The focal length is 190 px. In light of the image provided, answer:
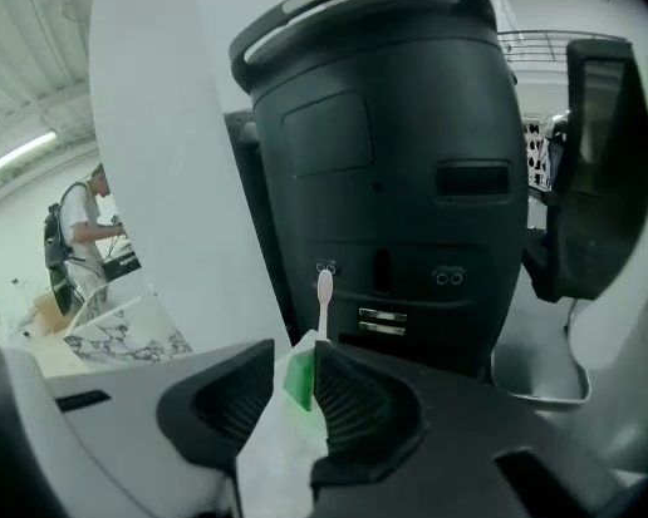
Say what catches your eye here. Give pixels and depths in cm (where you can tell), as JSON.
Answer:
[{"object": "toothbrush", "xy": [325, 291], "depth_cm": 17.7}, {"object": "cup", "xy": [300, 385]}]

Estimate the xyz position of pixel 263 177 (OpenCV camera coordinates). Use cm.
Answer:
(-14.4, -20.0, 42.1)

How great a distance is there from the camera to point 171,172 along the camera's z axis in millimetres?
245

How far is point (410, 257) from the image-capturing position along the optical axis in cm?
31.7

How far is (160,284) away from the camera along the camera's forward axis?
26.8cm

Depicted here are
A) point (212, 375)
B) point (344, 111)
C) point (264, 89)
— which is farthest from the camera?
point (264, 89)

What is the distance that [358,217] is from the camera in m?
0.322

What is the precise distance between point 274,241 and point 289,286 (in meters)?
0.131

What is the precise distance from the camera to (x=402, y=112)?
22.2 centimetres

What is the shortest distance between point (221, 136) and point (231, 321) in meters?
0.403

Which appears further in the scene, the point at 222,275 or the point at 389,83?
the point at 222,275

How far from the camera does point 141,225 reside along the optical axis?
0.227 m

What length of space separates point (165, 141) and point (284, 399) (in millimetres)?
449

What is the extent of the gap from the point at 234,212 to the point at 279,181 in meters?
0.115

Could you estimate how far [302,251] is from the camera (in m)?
0.418

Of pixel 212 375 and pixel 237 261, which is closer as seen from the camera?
pixel 212 375

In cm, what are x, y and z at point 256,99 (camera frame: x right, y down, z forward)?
(-12.8, -33.1, 30.2)

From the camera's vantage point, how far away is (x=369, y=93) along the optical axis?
222mm
